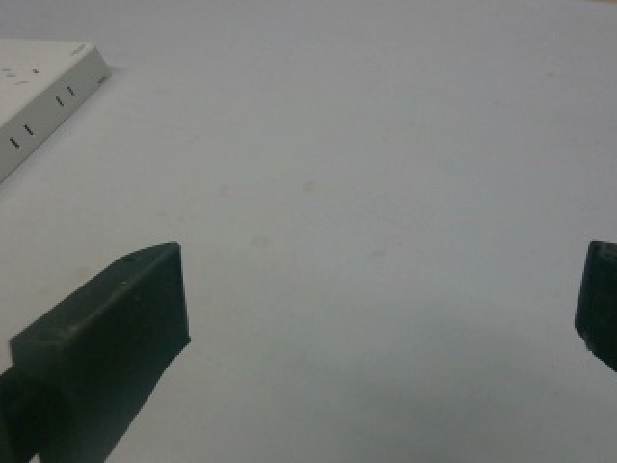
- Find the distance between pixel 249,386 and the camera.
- 16.3 cm
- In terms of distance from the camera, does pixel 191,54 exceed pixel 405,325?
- yes
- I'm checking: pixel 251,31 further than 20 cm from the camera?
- yes
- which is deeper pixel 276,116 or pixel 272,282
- pixel 276,116
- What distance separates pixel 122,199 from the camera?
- 24.4 cm
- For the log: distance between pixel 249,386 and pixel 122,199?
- 13.9 cm
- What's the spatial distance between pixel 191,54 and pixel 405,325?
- 29.5 cm
